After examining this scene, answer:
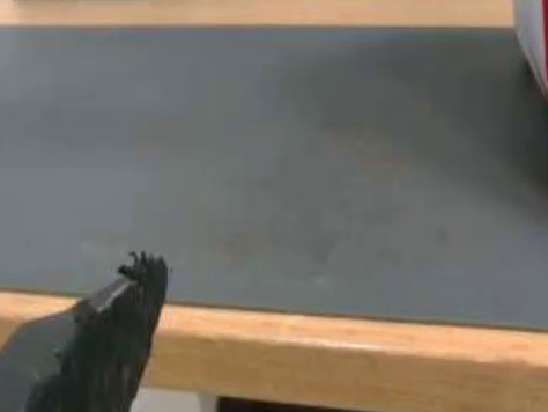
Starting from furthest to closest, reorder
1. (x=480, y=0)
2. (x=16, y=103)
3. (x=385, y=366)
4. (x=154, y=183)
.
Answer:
(x=480, y=0) → (x=16, y=103) → (x=154, y=183) → (x=385, y=366)

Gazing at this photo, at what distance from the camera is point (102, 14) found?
709mm

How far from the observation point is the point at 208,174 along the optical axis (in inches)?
12.94

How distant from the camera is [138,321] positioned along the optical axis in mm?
119

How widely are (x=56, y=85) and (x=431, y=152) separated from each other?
1.051 ft

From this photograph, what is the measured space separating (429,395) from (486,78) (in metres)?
0.264

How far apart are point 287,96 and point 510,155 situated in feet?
0.555

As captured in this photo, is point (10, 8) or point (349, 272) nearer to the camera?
point (349, 272)

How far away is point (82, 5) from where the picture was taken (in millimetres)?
765

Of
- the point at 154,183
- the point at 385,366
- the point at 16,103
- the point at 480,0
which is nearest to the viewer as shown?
the point at 385,366

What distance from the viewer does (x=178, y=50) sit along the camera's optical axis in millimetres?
541

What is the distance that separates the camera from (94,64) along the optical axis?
529mm

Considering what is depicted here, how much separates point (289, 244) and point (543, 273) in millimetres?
112

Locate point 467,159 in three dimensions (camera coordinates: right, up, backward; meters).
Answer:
(0.110, 0.020, -0.310)

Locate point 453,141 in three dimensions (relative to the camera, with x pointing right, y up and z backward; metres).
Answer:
(0.108, 0.029, -0.329)

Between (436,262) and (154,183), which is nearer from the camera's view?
(436,262)

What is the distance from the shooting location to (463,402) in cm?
20.1

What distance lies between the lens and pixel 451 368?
0.197 m

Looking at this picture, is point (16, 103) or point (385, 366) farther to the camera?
point (16, 103)

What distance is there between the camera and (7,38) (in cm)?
63.4

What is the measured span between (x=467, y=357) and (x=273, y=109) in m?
0.238

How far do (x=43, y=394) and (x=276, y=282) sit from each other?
15.5cm

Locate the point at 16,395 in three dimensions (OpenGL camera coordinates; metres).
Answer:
(-0.037, -0.021, -0.088)
